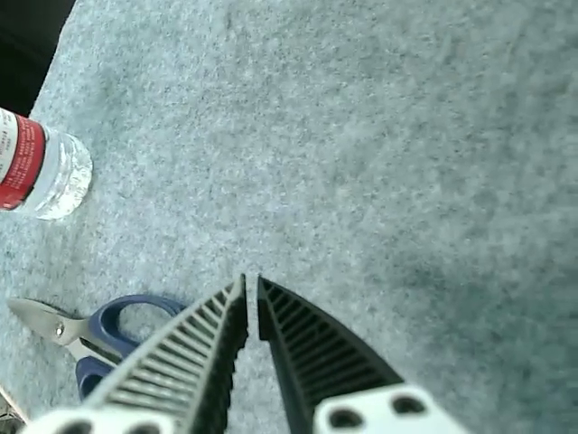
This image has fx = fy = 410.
Operator: So is the red label @ 37,165 further from the camera than 0.4 m, would you say? (Y/N)
Robot: N
Operator: So is the spot at pixel 297,250 further from the camera than 0.1 m, would you say? (Y/N)
Robot: Y
Operator: So is the spot at pixel 275,313 further from the camera than 0.06 m, would you say? (Y/N)
Robot: Y
Operator: So is the spot at pixel 47,360 further from the camera than 0.12 m, would you say? (Y/N)
Robot: Y
Operator: So is the spot at pixel 488,22 further from the camera than 0.3 m, would you say? (Y/N)
Robot: N
Operator: So is the spot at pixel 483,36 further from the camera than 0.09 m, would you say? (Y/N)
Robot: Y
